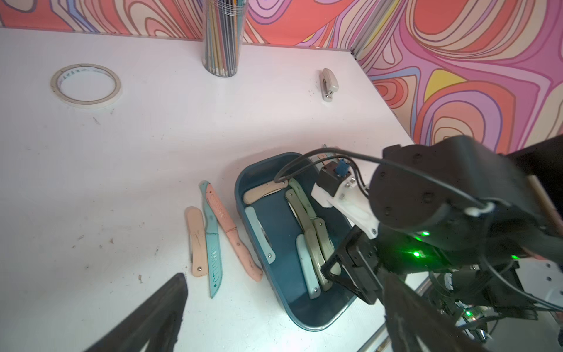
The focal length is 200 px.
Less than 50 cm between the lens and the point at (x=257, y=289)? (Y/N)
Y
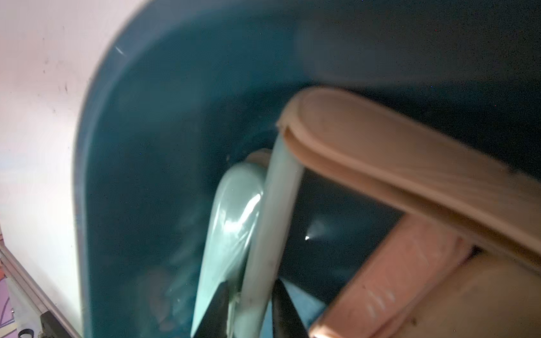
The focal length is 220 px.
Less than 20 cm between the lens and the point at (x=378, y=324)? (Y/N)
Y
